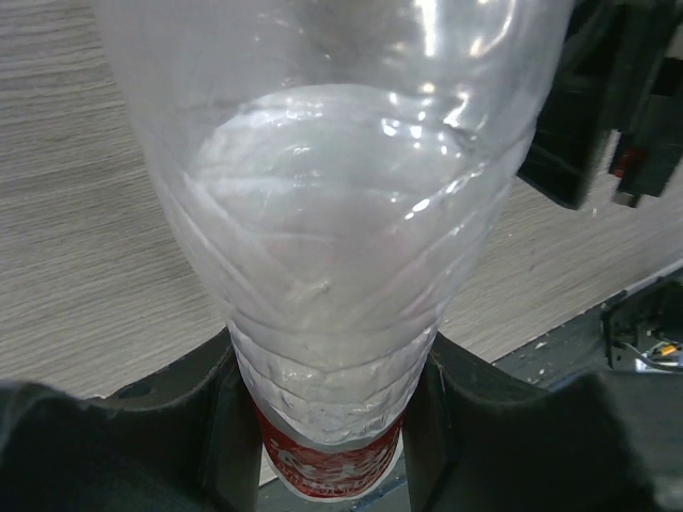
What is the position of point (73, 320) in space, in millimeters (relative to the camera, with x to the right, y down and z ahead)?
(-146, 34, 225)

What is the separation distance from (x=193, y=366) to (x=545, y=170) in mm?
168

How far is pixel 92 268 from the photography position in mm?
225

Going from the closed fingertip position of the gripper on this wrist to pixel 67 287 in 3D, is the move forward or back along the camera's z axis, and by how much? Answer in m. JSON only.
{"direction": "forward", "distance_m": 0.072}

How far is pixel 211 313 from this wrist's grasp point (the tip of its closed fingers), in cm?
13.3

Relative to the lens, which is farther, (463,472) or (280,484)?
(280,484)

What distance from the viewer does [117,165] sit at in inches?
8.78

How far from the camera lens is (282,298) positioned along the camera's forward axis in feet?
0.242

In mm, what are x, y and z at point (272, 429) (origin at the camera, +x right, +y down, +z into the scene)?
(-16, 39, 96)

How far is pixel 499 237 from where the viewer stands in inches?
13.81

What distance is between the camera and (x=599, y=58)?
135mm

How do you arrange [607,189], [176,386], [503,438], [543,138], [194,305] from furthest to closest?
[607,189]
[194,305]
[543,138]
[176,386]
[503,438]

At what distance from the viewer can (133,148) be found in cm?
22.5

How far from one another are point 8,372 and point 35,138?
0.122 meters

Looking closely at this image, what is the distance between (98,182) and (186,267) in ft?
0.210

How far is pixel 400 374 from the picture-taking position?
0.084 metres

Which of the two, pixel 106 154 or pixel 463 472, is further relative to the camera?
pixel 106 154

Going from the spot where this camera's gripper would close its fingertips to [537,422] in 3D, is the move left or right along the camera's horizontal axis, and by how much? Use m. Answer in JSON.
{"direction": "right", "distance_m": 0.024}

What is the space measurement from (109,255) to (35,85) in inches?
3.52

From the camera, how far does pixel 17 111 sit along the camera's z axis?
0.201m

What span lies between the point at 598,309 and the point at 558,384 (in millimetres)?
87

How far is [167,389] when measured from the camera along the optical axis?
0.235ft

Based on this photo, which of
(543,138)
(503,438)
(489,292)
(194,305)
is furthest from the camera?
(489,292)

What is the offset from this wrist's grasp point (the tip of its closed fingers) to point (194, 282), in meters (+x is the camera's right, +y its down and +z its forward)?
(-0.085, -0.004, 0.101)

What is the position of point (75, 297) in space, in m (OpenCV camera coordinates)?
(-0.144, 0.021, 0.224)

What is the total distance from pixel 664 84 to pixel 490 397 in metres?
0.132

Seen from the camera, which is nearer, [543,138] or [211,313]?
[543,138]
